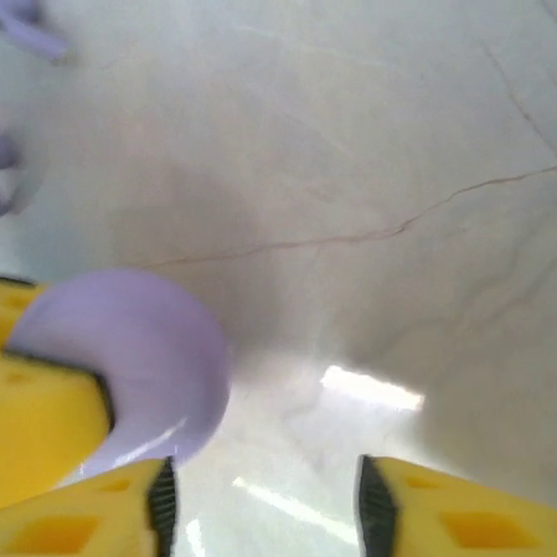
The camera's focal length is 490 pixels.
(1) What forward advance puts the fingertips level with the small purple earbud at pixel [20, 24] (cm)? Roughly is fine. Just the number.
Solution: 8
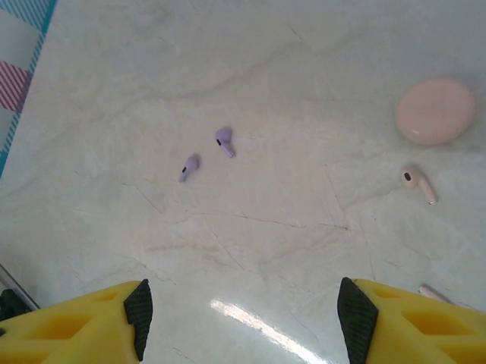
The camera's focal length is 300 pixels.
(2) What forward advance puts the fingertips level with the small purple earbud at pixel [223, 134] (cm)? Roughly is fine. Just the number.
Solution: 24
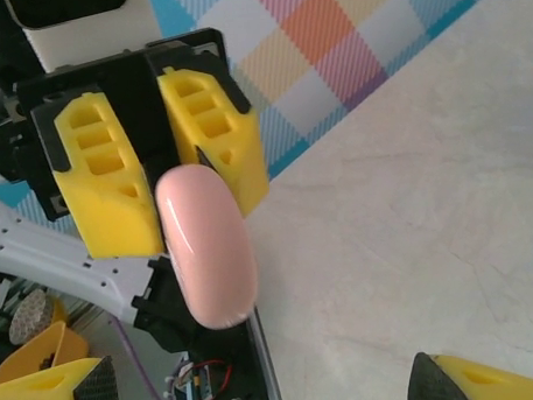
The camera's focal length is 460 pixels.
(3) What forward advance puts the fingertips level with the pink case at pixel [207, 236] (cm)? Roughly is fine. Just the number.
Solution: 4
